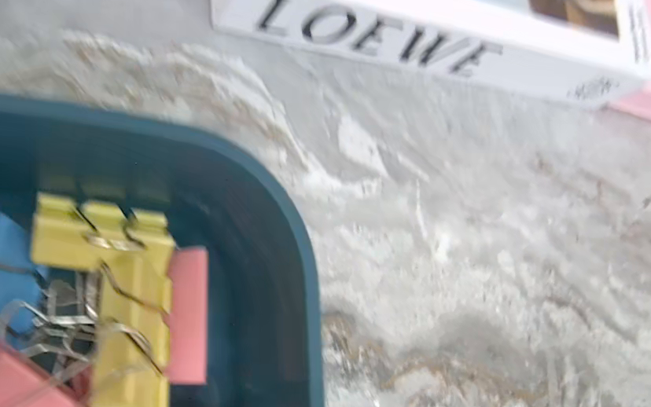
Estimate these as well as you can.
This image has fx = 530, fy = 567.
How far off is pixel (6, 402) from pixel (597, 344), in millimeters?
It's about 329 mm.
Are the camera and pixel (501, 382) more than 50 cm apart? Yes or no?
No.
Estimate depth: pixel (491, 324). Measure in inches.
Estimated at 12.0 in.
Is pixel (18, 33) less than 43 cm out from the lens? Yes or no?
Yes.
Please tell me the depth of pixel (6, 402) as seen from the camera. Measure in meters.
Roughly 0.149 m.
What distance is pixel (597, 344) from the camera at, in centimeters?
It's 34.6 cm away.
